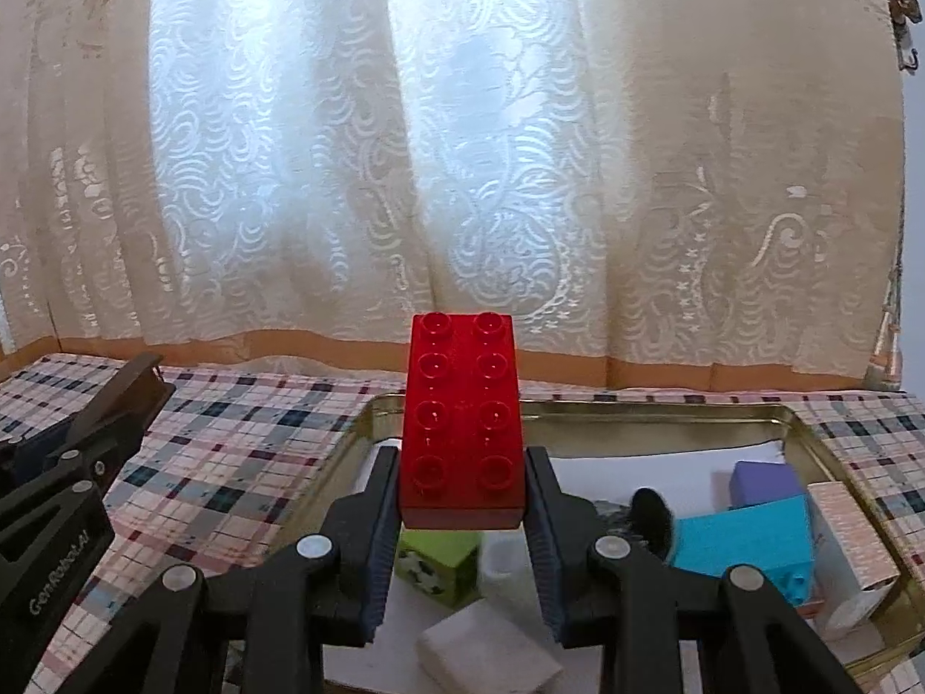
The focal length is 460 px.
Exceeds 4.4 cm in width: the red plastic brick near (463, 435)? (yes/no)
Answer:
No.
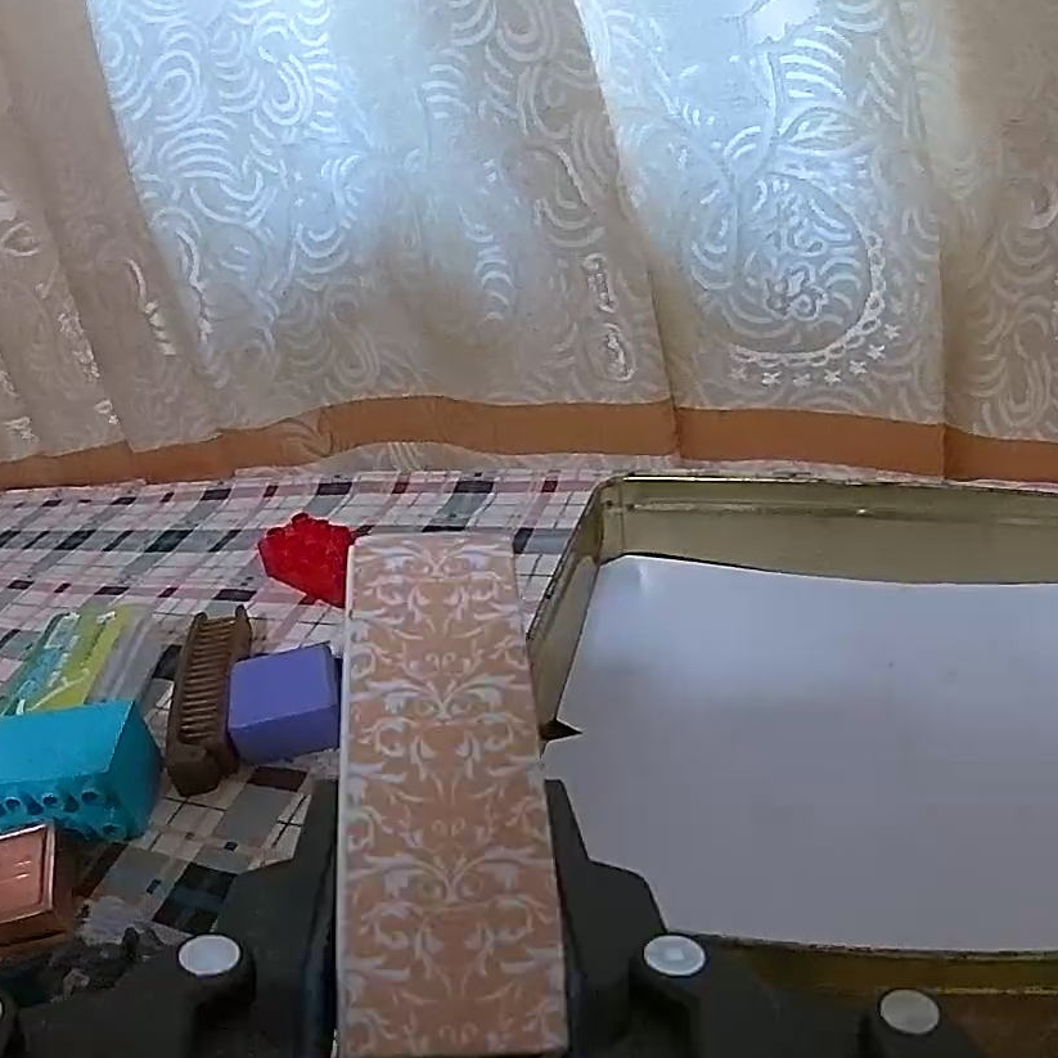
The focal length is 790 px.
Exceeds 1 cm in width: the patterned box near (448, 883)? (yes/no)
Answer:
Yes.
